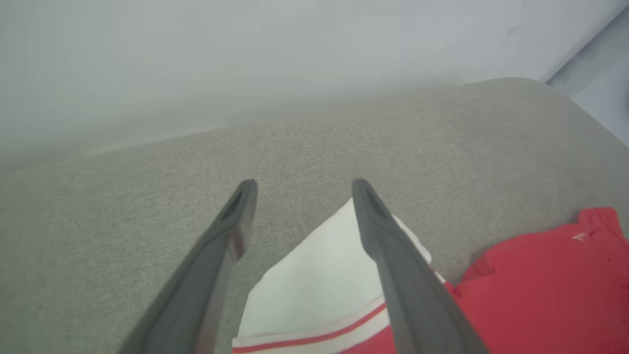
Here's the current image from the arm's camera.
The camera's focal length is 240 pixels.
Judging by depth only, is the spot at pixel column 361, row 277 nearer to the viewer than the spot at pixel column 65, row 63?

yes

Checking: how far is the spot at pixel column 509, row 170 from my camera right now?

30.3 cm

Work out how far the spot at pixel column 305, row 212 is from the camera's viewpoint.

23.2 cm

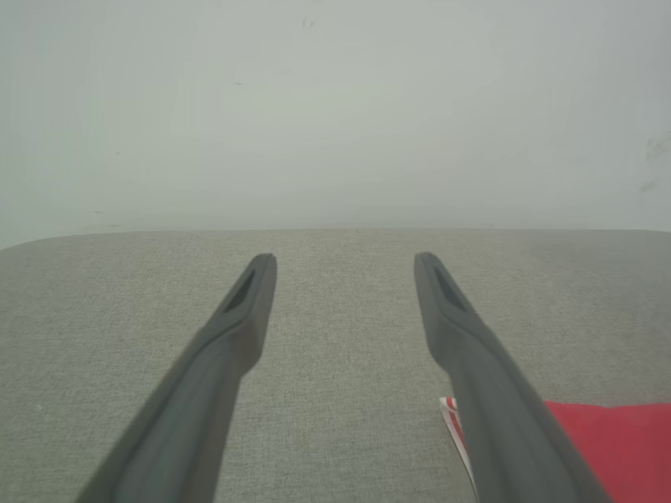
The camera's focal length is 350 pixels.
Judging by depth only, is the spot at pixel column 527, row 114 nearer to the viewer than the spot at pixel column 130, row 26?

no

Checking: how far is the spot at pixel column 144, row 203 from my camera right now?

66.1 cm

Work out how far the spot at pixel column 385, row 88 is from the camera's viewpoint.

56.8 cm

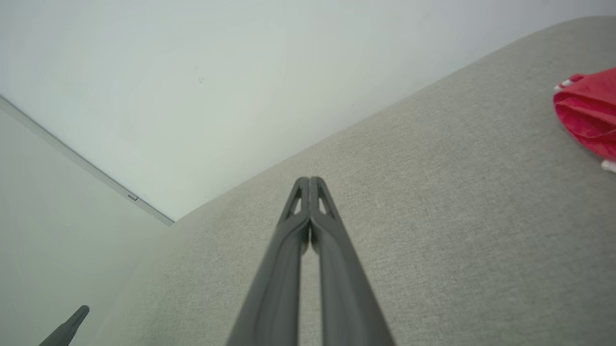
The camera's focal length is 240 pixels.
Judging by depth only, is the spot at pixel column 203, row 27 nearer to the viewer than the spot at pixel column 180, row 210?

yes

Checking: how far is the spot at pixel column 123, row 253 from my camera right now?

94.5 cm

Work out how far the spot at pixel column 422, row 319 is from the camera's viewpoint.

17.4 cm

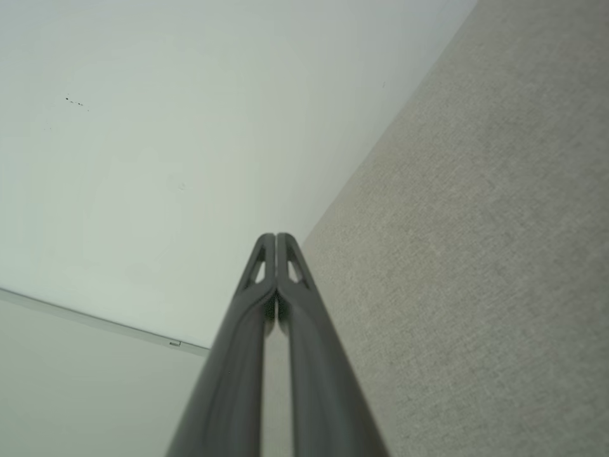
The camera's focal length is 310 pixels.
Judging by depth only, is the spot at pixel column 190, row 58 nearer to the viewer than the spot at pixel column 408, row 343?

no

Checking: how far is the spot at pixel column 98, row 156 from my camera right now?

63.1 cm

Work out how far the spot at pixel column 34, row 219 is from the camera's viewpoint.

71.9 cm

